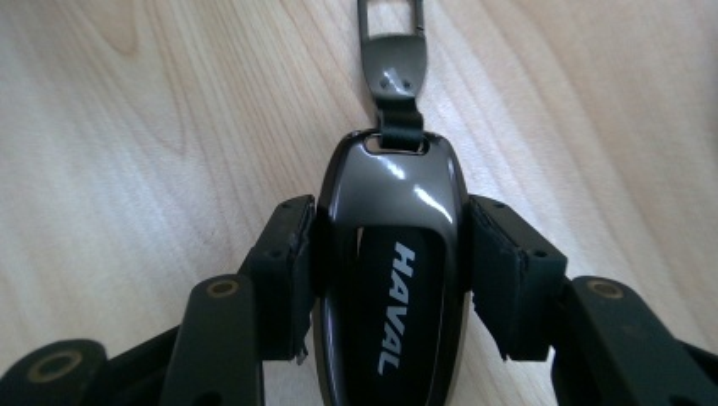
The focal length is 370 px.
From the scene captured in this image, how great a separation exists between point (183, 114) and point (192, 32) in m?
0.028

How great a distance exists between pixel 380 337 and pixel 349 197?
1.29 inches

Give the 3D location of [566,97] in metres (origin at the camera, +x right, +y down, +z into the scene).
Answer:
(0.069, -0.035, 0.122)

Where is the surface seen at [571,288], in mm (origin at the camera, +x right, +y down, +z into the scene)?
(37, 15, 64)

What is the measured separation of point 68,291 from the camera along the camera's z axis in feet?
0.429

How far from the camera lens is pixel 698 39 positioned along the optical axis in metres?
0.119

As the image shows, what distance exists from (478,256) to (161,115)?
0.114 metres

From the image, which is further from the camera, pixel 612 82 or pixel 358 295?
pixel 612 82

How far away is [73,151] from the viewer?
0.426 ft

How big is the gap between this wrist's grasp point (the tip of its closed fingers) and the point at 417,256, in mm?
32

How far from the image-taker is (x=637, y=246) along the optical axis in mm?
121

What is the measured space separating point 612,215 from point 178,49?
0.518ft

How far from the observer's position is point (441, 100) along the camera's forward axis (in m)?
0.124

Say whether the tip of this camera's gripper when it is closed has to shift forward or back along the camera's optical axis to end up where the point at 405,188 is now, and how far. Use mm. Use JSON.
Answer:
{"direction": "back", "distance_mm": 34}

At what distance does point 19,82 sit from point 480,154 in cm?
16.4

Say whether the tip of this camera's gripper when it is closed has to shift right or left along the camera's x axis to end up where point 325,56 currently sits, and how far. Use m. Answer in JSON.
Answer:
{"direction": "left", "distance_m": 0.020}

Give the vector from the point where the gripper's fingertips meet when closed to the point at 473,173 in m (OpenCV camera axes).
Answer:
(0.030, -0.016, 0.011)

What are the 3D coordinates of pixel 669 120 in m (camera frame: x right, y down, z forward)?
(0.102, -0.027, 0.120)

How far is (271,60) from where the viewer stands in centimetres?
12.6

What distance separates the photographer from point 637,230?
0.121 meters

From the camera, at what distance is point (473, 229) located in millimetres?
84

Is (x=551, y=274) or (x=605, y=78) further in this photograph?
(x=605, y=78)

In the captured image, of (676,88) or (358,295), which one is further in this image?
(676,88)

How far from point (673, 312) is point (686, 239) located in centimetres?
2.4

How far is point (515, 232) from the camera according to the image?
7.4 centimetres
